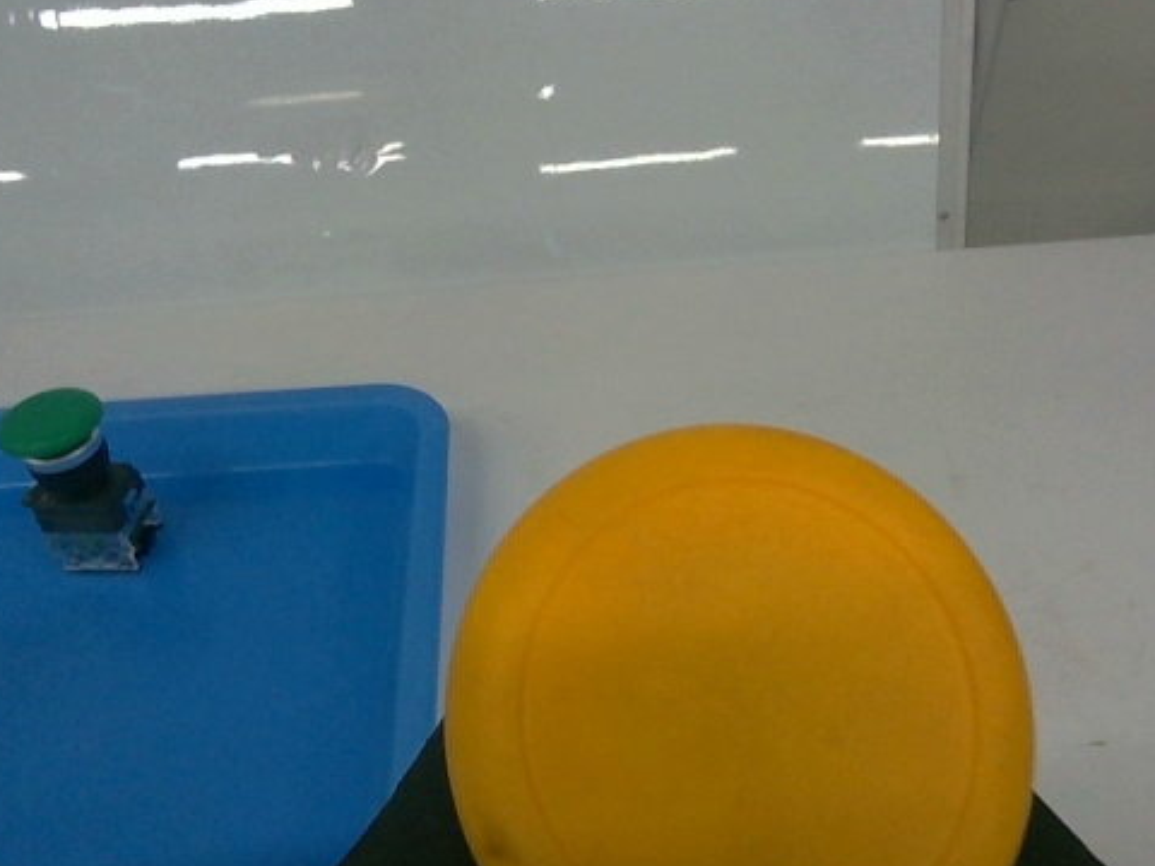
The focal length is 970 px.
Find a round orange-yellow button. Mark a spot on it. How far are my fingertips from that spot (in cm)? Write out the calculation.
Where the fingertips would meet: pixel (682, 632), depth ≈ 10.1 cm
Round orange-yellow button: pixel (739, 696), depth ≈ 6.4 cm
Forward = object depth − fingertip depth = 6.4 − 10.1 = -3.7 cm
Right of the fingertips ≈ 0.1 cm
Down from the fingertips ≈ -0.4 cm
Total distance = √(forward² + right² + down²) = √((-3.7)² + 0.1² + (-0.4)²) = 3.7 cm
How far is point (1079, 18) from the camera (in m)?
0.607
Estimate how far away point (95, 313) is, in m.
0.581
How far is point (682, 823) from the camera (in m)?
0.062
